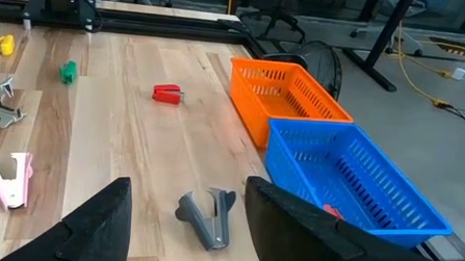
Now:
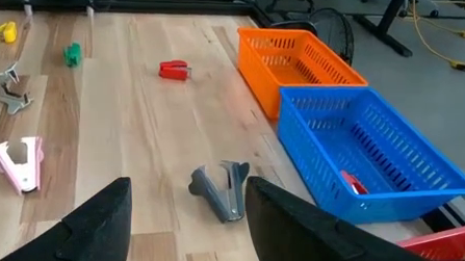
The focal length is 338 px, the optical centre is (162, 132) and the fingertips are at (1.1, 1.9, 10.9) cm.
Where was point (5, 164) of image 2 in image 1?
out of view
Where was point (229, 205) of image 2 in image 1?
[214, 233]
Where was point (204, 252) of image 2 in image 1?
out of view
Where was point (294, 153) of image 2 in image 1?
[280, 183]
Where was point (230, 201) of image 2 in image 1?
[215, 228]
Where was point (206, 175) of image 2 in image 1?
[193, 201]
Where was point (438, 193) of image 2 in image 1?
[416, 232]
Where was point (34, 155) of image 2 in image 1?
[24, 171]
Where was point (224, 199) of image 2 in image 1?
[210, 226]
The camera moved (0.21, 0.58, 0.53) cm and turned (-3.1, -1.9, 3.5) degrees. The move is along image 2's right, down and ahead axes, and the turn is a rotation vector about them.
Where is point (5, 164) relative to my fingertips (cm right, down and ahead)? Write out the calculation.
Same point in image 1: out of view, so can't triangulate
Depth ≈ 29.8 cm
Right of the camera = (x − centre x) × depth ÷ focal length = (5 − 162) × 29.8 ÷ 338 = -13.8 cm
Down from the camera = (y − centre y) × depth ÷ focal length = (164 − 132) × 29.8 ÷ 338 = 2.8 cm
Offset = (right, down, depth) − fingertips = (-13.8, 2.8, 29.8) − (1.1, 1.9, 10.9) = (-14.9, 0.9, 18.9) cm
Between the fingers? no
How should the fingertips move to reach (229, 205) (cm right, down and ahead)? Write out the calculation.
Same point in image 1: (214, 233)
Lens distortion: small
Without the rotation = (214, 233) rotated by (3.1, 1.9, -3.5) degrees = (230, 210)
Shift in y = 210 − 205 = 5 px, too small to triangulate
Depth ≈ 29.1 cm
Right of the camera = (x − centre x) × depth ÷ focal length = (229 − 162) × 29.1 ÷ 338 = 5.8 cm
Down from the camera = (y − centre y) × depth ÷ focal length = (205 − 132) × 29.1 ÷ 338 = 6.3 cm
Offset = (right, down, depth) − fingertips = (5.8, 6.3, 29.1) − (1.1, 1.9, 10.9) = (4.7, 4.4, 18.2) cm
Between the fingers? no
